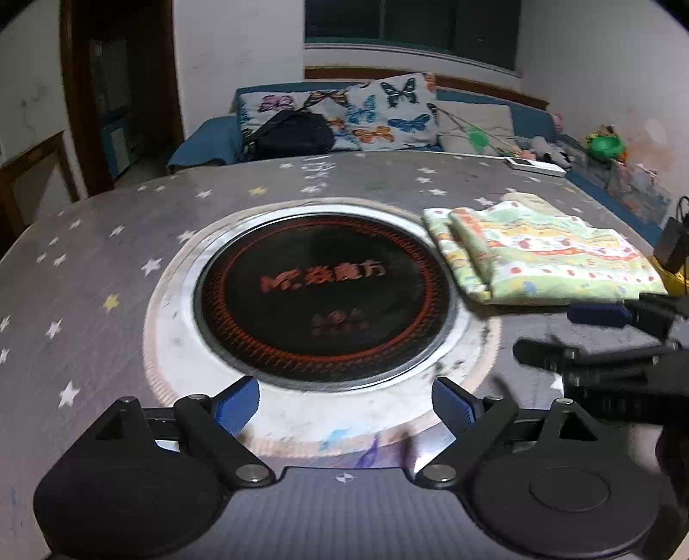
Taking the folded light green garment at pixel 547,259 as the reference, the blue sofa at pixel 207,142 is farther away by 31.0 in.
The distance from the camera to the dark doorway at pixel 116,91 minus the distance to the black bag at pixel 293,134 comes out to 42.7 in.
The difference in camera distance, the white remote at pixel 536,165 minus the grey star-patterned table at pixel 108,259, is 10.4 in.
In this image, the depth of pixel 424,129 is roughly 64.0 in.
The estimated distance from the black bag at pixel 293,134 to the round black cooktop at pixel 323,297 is 52.6 in.
